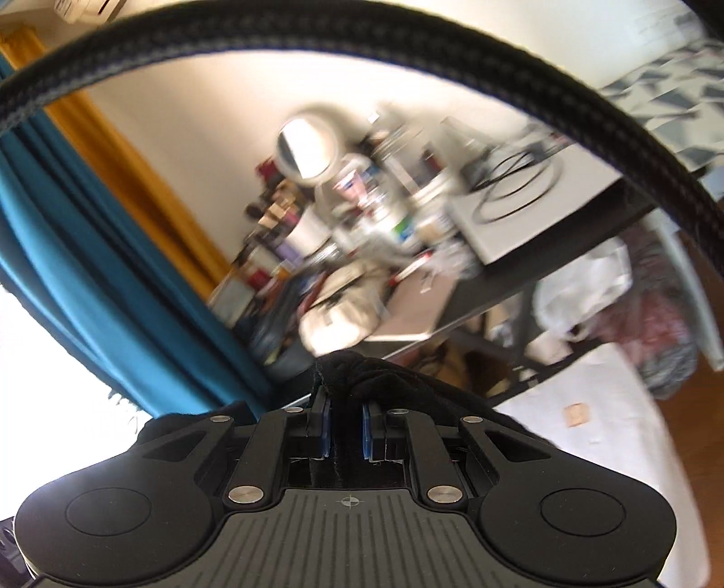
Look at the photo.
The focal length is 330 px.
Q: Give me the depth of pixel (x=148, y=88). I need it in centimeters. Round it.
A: Approximately 78 centimeters.
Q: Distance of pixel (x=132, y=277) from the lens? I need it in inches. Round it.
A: Approximately 25 inches.
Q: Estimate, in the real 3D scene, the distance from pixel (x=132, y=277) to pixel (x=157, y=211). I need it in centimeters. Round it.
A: Approximately 28 centimeters.
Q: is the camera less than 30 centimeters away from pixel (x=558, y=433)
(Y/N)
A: N.
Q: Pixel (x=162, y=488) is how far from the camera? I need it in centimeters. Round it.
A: Approximately 5 centimeters.
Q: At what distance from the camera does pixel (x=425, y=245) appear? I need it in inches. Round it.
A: Approximately 31 inches.
